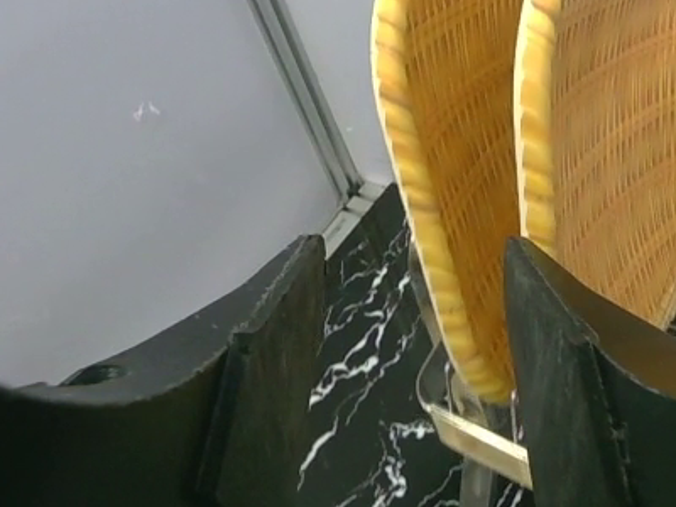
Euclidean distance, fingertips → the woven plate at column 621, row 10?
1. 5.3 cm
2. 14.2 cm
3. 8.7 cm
2
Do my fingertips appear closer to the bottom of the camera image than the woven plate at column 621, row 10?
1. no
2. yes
2
